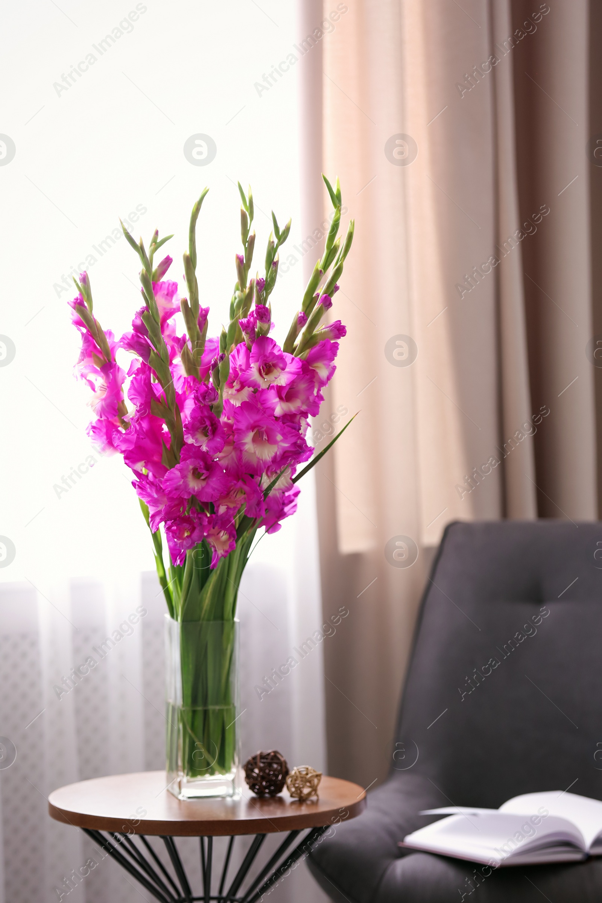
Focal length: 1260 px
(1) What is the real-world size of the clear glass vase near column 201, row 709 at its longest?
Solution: 0.25m
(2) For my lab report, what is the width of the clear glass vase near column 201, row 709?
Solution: 0.10m
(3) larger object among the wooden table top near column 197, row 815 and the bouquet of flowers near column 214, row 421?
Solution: The bouquet of flowers
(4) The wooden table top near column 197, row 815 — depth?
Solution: 1.76m
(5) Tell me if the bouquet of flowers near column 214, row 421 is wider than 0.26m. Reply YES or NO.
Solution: YES
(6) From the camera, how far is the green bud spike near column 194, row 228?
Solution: 1.80m
